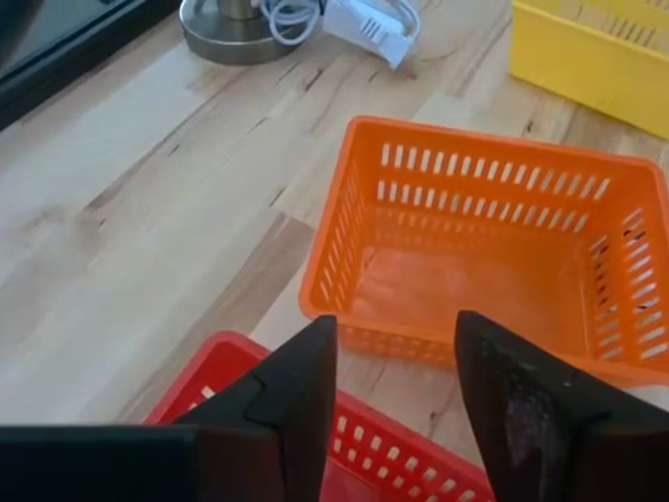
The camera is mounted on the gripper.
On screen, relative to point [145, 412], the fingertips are higher.
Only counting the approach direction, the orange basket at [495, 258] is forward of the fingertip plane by 14.1 cm.
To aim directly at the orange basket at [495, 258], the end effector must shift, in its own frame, down.
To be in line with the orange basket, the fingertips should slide 6.5 cm to the right.
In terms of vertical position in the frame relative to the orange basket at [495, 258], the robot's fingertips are further down.
